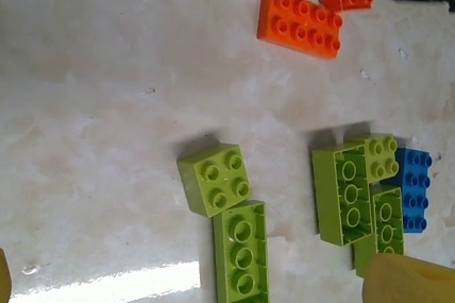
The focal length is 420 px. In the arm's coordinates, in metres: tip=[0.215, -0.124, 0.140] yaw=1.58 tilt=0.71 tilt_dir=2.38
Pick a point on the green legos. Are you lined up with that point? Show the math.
Green legos: at (241, 258)
Spot straight below the gripper: (51, 195)
Offset right in the image ≈ 0.112 m
Offset up in the image ≈ -0.045 m
Image right, in the arm's axes = (cos(yaw), sin(yaw)) = (cos(1.58), sin(1.58)) = (-0.009, 1.000)
Image up, in the arm's axes = (-sin(yaw), cos(yaw)) = (-1.000, -0.009)
Move = offset right × image right + offset up × image up = 0.112 × (-0.009, 1.000) + (-0.045) × (-1.000, -0.009) = (0.044, 0.112) m
Goal = tip + move = (0.215, -0.124) + (0.044, 0.112) = (0.259, -0.012) m
Length of the move = √(0.044² + 0.112²) = 0.120 m
Lined up (within 0.02 m)? 0.120 ≥ 0.02, so no
